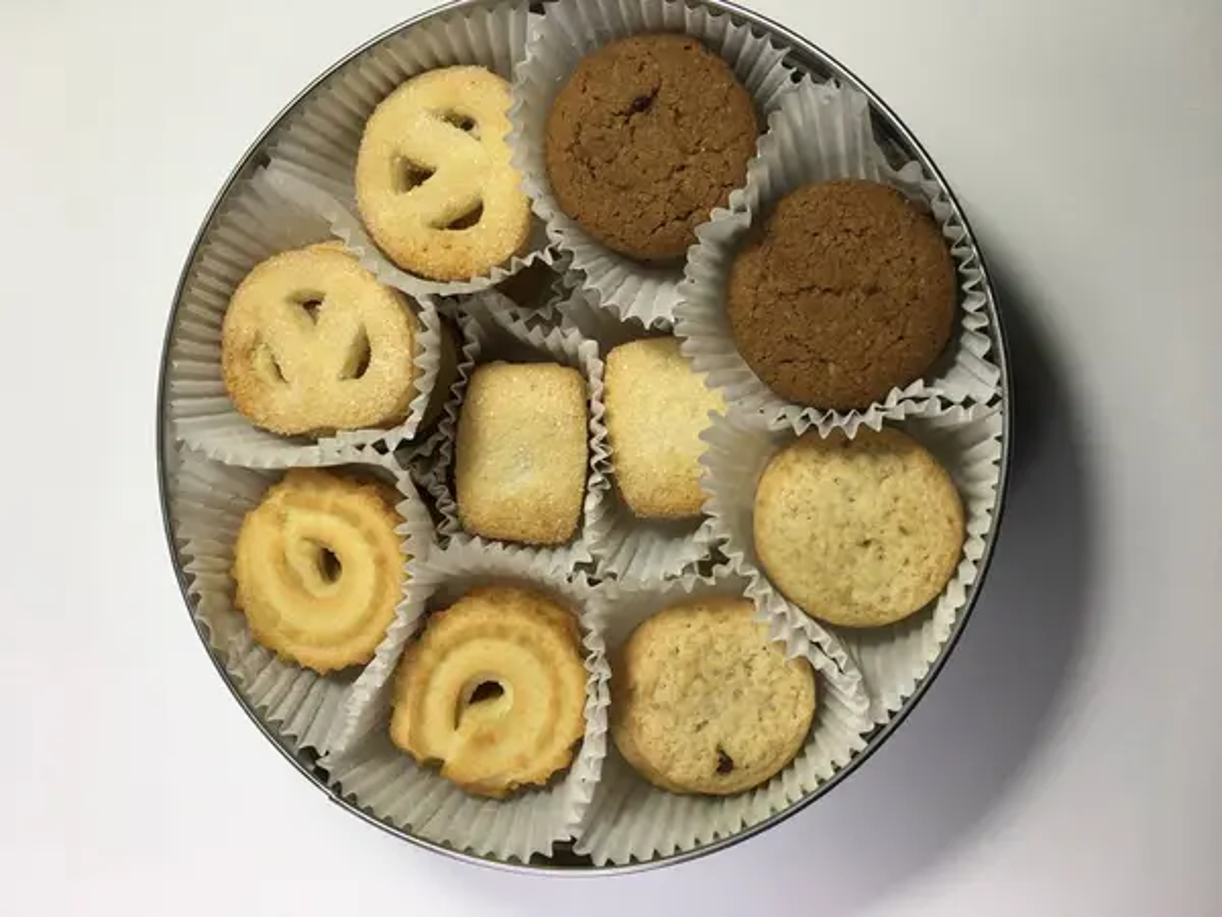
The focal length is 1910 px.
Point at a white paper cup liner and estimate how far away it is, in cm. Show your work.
Location: (779, 172)
Edge pixels: (774, 115), (884, 416)
Span in the image = √((884 - 774)² + (416 - 115)²) = 320 px
Physical span ≈ 7.1 cm
Distance from the camera = focal length × physical span / span in the image = 1910 × 7.1 / 320 = 42.4 cm
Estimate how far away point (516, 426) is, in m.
0.449
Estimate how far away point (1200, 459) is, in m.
0.442
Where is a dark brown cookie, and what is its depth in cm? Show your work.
Location: (648, 143)
Edge pixels: (607, 245), (693, 39)
Span in the image = √((693 - 607)² + (245 - 39)²) = 223 px
Physical span ≈ 5.0 cm
Distance from the camera = focal length × physical span / span in the image = 1910 × 5.0 / 223 = 42.8 cm
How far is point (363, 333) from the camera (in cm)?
44.9
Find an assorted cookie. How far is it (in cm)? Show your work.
Location: (842, 294)
Edge pixels: (758, 375), (925, 214)
Span in the image = √((925 - 758)² + (375 - 214)²) = 232 px
Physical span ≈ 5.0 cm
Distance from the camera = focal length × physical span / span in the image = 1910 × 5.0 / 232 = 41.2 cm
